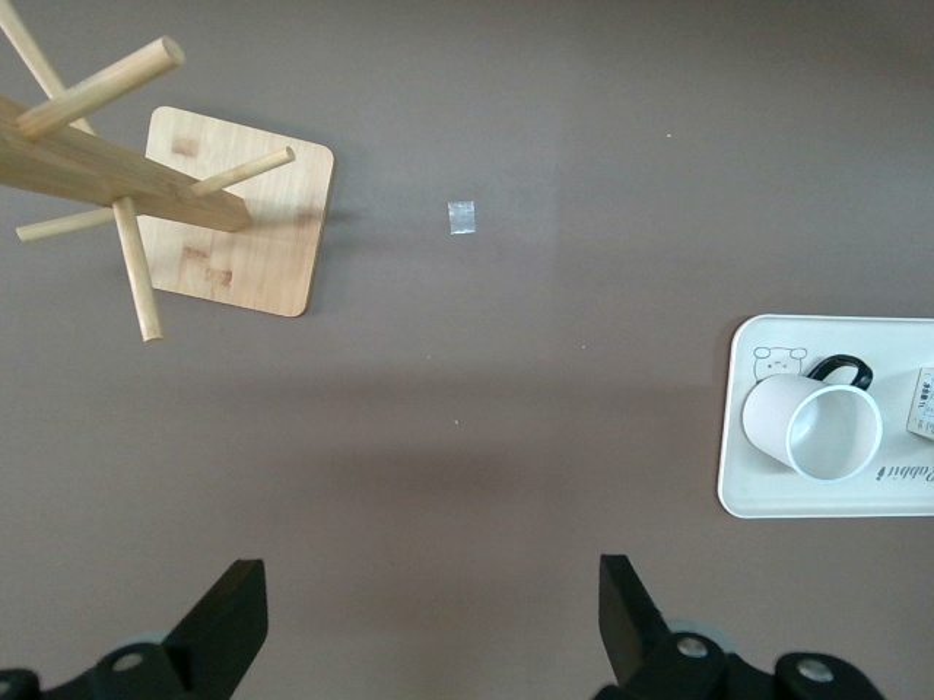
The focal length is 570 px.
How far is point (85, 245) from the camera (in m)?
0.508
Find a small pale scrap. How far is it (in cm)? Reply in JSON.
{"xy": [461, 215], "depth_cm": 53.5}
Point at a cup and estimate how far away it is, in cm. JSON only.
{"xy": [819, 426], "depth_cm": 60.1}
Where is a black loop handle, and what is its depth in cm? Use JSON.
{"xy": [828, 365], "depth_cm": 58.0}
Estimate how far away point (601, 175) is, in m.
0.542
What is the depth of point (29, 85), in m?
0.487
